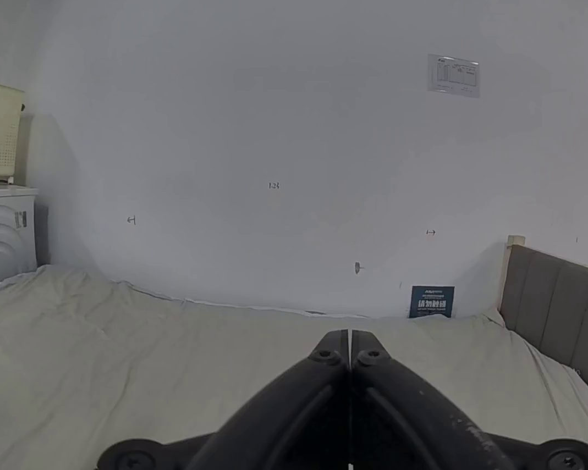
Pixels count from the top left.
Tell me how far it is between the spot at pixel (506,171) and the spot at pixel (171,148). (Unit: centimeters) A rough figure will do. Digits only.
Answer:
138
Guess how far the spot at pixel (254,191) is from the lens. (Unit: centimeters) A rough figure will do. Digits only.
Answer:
119
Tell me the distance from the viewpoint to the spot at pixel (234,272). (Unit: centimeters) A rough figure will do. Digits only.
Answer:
124
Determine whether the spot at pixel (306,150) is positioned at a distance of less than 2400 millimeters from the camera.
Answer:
yes
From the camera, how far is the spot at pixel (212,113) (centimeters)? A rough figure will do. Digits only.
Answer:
118
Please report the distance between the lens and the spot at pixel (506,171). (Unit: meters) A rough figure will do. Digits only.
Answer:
1.03
